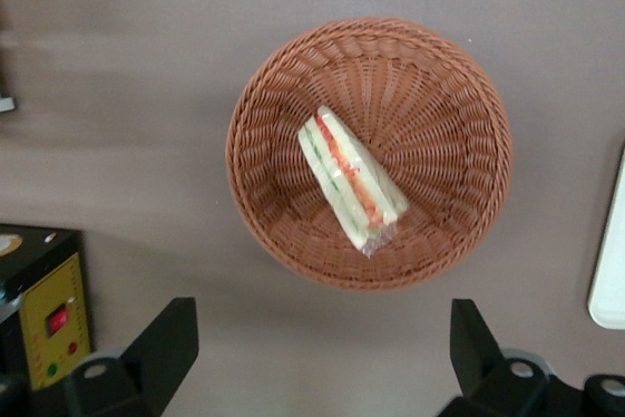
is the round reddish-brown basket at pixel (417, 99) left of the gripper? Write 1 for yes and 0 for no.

0

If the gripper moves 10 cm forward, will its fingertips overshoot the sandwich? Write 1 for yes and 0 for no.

0

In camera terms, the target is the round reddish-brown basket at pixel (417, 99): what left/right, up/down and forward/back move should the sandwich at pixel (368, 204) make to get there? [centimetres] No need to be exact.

Right by 5 cm, up by 11 cm, forward by 7 cm.

